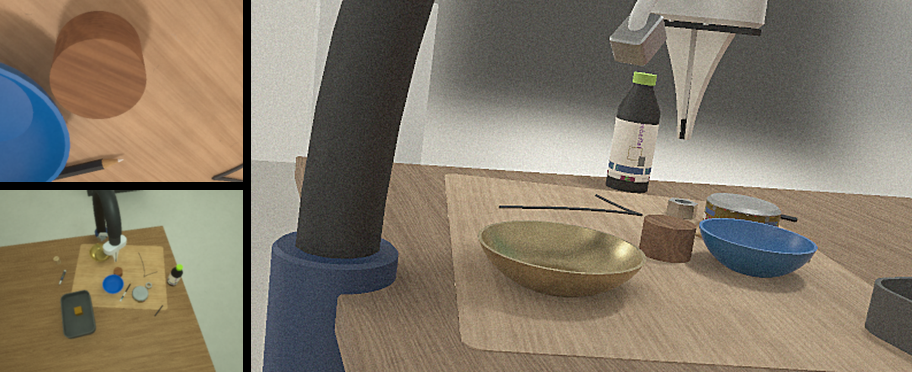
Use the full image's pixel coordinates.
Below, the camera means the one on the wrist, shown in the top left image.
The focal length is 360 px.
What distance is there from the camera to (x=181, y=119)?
252mm

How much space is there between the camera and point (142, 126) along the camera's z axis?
0.833 ft

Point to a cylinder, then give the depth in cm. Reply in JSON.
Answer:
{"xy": [97, 65], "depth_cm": 18.4}

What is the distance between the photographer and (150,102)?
0.794 ft

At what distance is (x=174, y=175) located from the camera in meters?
0.286

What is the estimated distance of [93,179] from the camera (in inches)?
11.22
